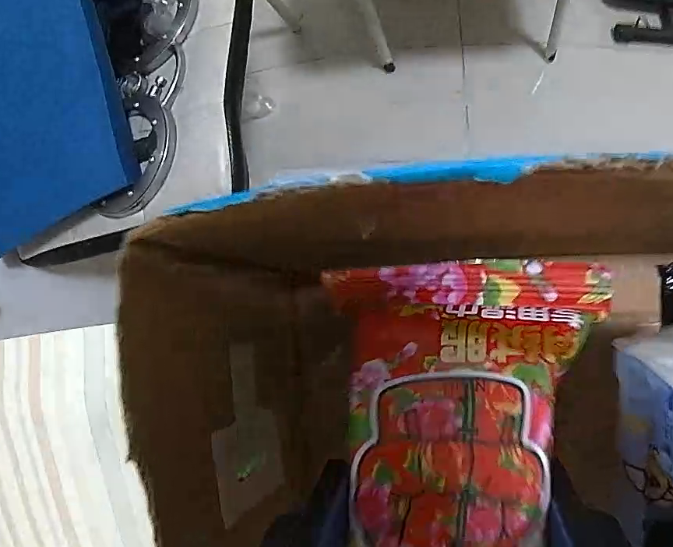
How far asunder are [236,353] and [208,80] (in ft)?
1.672

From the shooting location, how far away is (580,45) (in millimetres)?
826

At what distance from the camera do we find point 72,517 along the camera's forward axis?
0.890 feet

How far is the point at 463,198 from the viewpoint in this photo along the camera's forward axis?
9.0 centimetres

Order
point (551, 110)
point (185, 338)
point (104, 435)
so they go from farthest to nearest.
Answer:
1. point (551, 110)
2. point (104, 435)
3. point (185, 338)

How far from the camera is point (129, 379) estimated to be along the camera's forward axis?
99mm

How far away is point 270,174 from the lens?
0.961 meters

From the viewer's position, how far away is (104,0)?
549mm

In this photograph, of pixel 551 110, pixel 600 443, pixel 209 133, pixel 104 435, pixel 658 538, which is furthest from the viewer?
pixel 551 110

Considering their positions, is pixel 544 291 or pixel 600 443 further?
pixel 600 443

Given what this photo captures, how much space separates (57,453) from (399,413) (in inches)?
11.12

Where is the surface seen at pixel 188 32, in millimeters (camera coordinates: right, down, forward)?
(-217, -330, 576)

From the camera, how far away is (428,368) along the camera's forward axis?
10.9cm

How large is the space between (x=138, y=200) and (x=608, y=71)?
888 millimetres

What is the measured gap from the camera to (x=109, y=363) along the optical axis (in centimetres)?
25.8

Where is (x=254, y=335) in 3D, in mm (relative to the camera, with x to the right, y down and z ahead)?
(-27, 20, 155)

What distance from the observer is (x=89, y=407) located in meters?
0.263

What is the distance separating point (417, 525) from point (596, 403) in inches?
3.60

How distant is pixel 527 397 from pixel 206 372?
0.278 feet

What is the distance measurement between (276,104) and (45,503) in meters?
0.859

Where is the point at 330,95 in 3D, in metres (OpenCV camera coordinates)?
(-0.025, -0.365, 0.939)

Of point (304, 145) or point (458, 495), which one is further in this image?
point (304, 145)

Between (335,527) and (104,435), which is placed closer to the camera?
(335,527)
